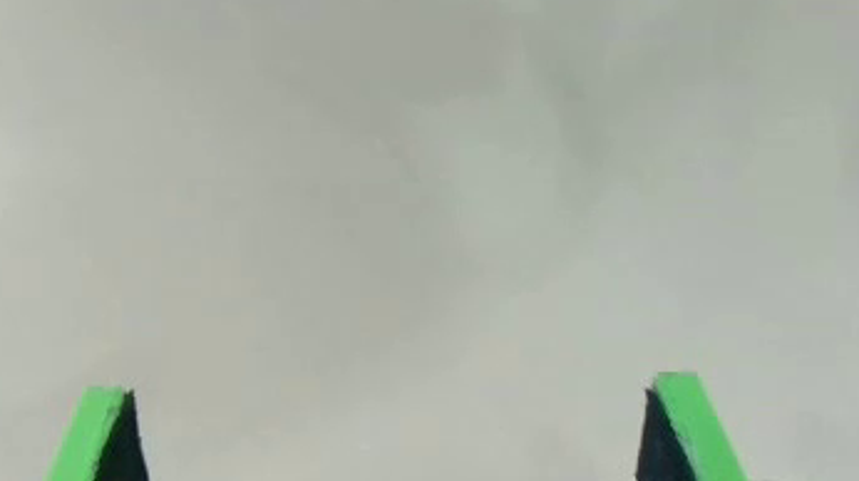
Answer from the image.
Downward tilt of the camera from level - 76 deg
